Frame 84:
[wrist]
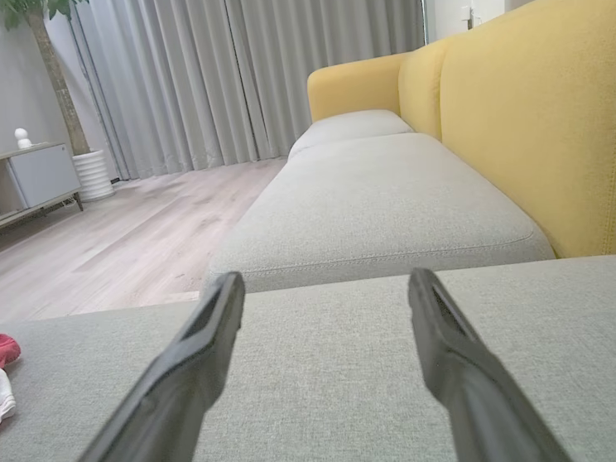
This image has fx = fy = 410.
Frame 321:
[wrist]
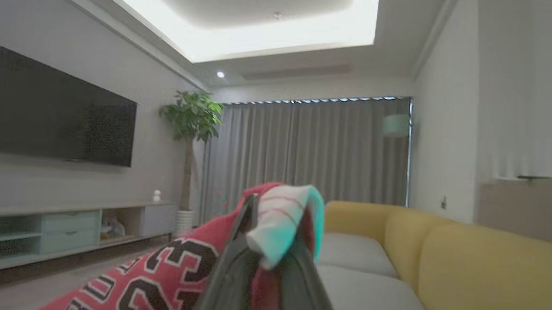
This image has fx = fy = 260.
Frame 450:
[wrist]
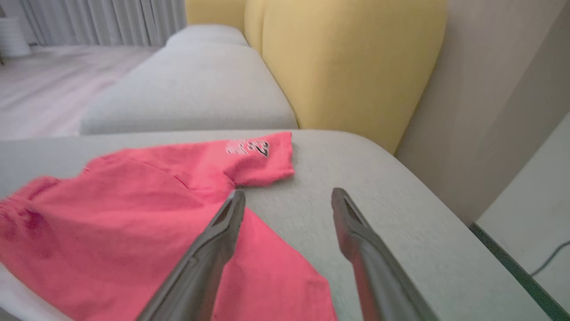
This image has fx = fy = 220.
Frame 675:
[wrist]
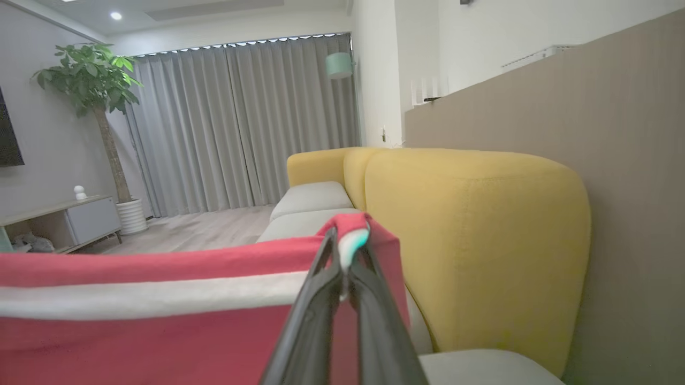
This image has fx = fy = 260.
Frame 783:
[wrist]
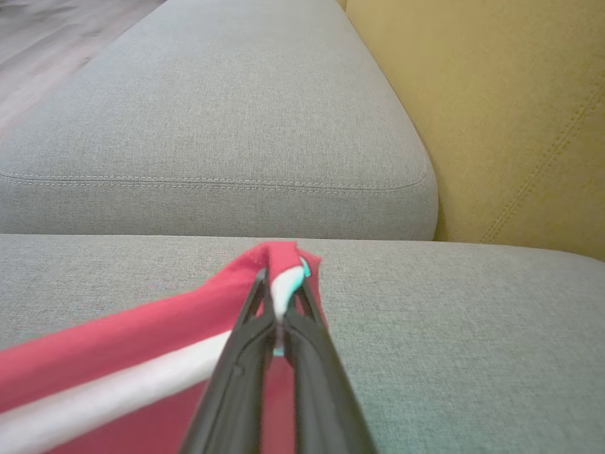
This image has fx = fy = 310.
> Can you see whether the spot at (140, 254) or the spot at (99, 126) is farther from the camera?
the spot at (99, 126)
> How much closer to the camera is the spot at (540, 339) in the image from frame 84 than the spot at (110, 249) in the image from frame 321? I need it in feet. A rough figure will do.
7 feet
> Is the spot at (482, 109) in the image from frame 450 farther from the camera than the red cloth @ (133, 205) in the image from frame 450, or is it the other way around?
the spot at (482, 109) in the image from frame 450
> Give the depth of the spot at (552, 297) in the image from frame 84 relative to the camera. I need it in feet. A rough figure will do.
1 foot
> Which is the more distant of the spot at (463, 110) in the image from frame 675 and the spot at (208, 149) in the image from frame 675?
the spot at (208, 149) in the image from frame 675
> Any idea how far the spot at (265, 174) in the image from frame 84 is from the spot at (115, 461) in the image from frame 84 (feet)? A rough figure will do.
10 feet
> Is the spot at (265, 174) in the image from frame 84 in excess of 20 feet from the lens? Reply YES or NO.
NO
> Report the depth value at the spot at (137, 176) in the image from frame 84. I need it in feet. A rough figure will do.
13 feet
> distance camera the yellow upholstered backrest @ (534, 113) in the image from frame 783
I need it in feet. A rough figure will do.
1 foot
